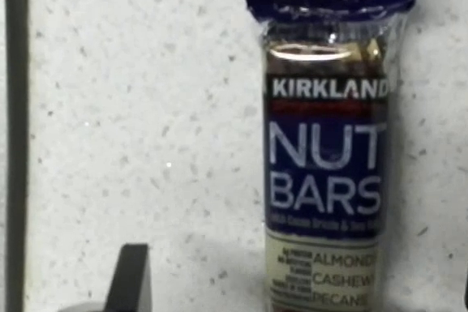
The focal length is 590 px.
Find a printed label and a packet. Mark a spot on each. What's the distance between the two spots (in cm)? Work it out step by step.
Printed label: pixel (324, 110), depth ≈ 15.6 cm
Packet: pixel (331, 14), depth ≈ 15.5 cm
Gap in the image plane ≈ 2.5 cm
Depth gap = 15.6 − 15.5 = 0.1 cm
Distance = √(gap in the image plane² + depth gap²) = √(2.5² + 0.1²) = 2.5 cm
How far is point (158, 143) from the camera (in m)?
0.187
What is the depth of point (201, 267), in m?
0.195
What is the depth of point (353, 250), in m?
0.164
